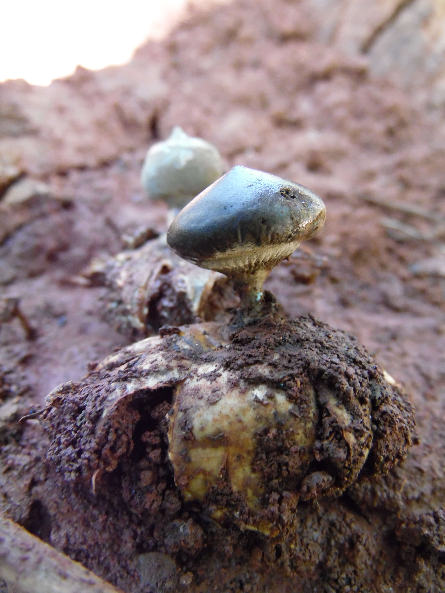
> Please tell me the depth of the mushroom stem at column 251, row 293 as seen from the camera. (Unit: meters)
0.067 m
> Please tell me the depth of the blurred white mushroom at column 180, row 168 as seen from the camera. (Unit: meters)
0.090 m
> Please tell me the depth of the mushroom at column 235, row 386 as seen from the camera. (Unit: meters)
0.058 m
> Please tell me the depth of the blue-grey mushroom cap as seen from the camera. (Unit: meters)
0.056 m
> Please tell me the depth of the surface at column 13, row 440 as seen from the camera. (Unit: meters)
0.068 m
